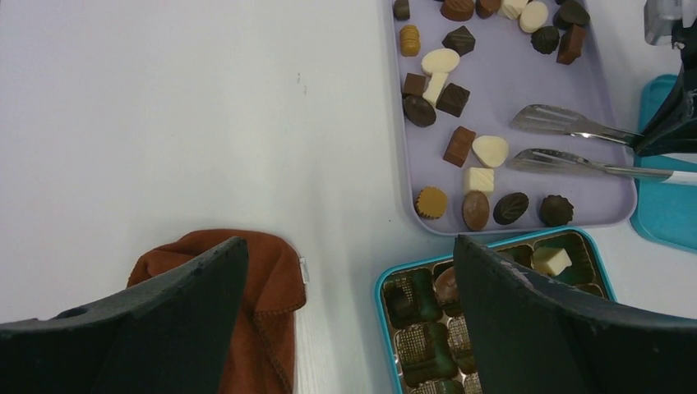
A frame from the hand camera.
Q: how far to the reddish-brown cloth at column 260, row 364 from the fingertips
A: Approximately 19.8 cm
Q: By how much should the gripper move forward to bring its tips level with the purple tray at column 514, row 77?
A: Approximately 25.9 cm
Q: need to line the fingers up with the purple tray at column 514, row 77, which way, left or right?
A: Right
